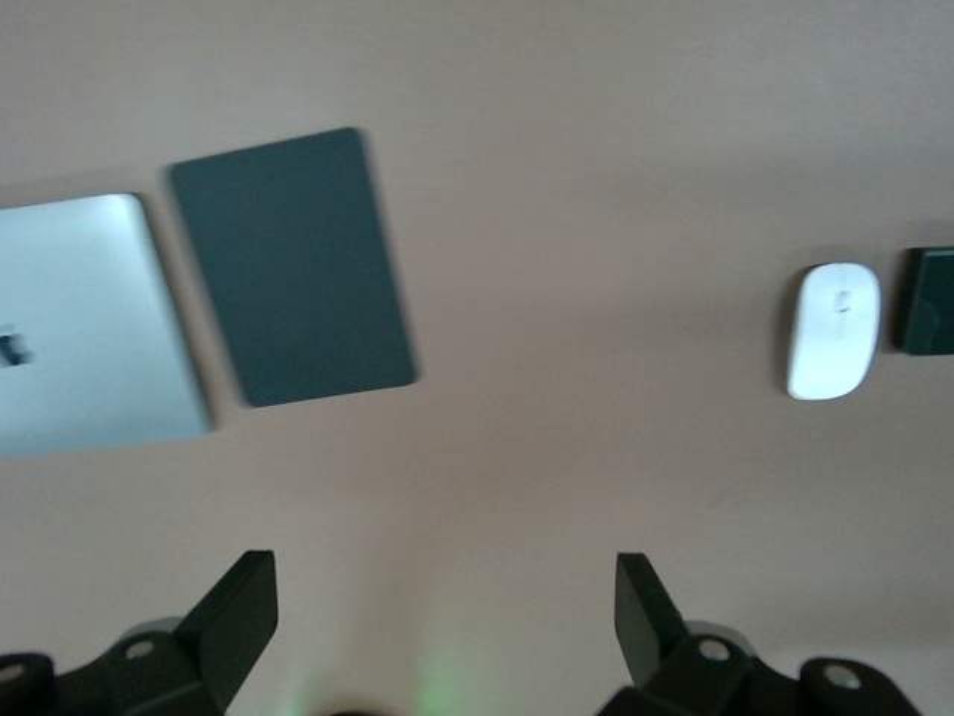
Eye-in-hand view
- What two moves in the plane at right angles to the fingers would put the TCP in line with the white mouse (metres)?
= right by 0.283, up by 0.089
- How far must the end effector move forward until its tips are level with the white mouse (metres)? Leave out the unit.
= 0.282
